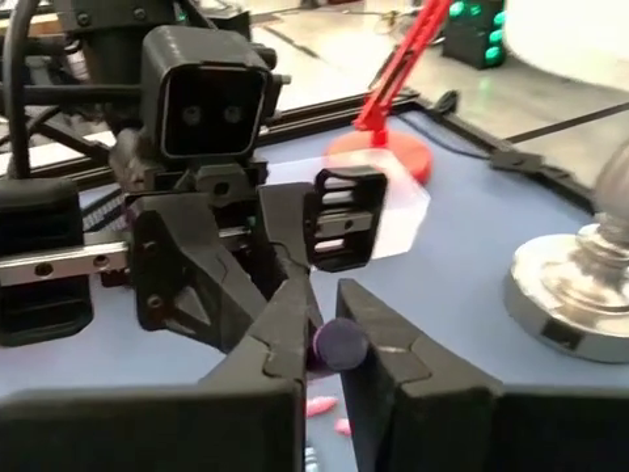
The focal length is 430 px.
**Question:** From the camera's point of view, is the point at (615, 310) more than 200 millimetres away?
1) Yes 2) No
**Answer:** 1) Yes

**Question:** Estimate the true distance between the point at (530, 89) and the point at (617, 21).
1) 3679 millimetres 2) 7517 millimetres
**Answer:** 1) 3679 millimetres

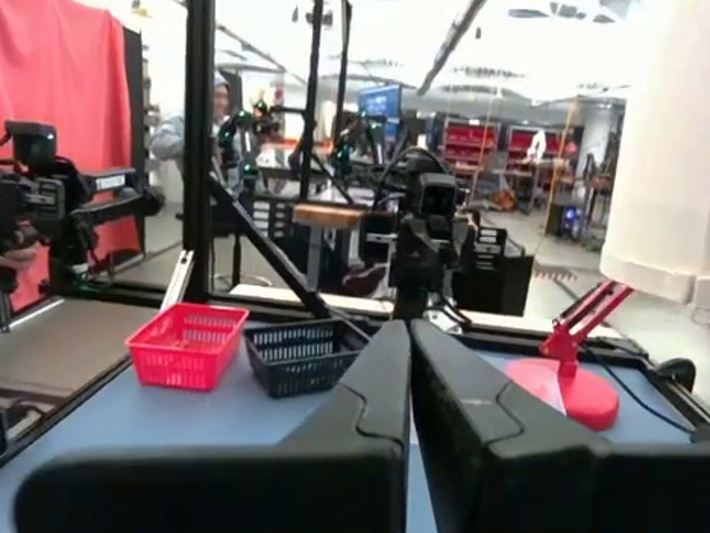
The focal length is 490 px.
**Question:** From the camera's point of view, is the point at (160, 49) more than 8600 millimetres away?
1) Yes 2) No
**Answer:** 2) No

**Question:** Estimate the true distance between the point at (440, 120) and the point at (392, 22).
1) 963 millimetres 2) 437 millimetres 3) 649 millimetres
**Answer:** 1) 963 millimetres

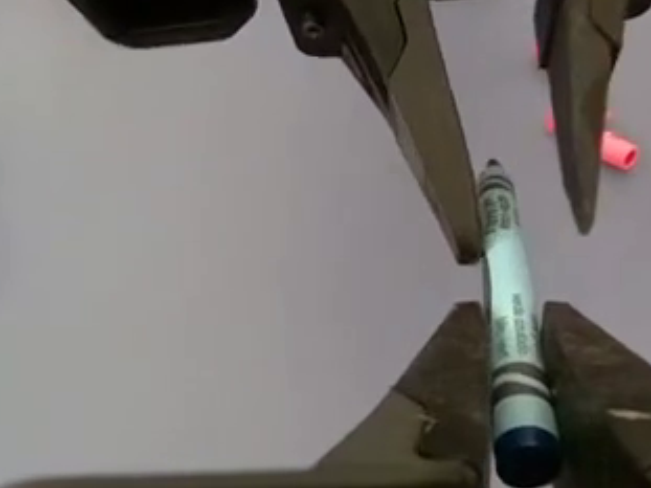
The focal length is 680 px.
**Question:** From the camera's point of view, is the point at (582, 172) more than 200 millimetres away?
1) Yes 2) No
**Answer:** 2) No

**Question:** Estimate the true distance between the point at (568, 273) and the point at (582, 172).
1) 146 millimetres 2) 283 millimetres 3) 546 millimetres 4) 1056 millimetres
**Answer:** 1) 146 millimetres

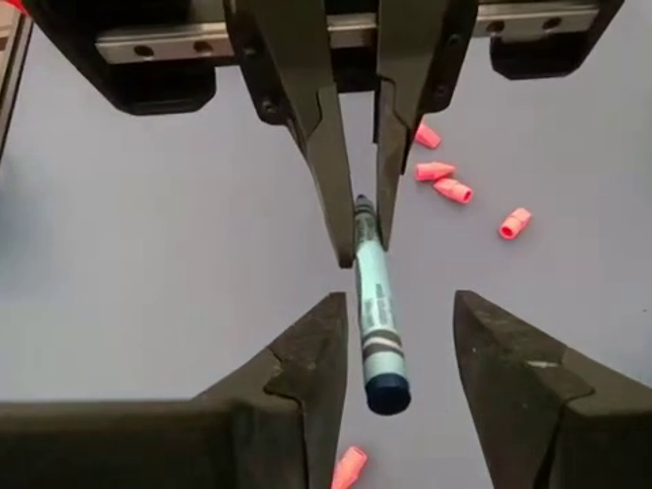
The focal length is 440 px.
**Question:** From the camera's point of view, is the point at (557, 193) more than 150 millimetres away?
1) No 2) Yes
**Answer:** 2) Yes

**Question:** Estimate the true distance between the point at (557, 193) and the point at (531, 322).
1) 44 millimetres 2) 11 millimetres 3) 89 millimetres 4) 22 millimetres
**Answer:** 3) 89 millimetres

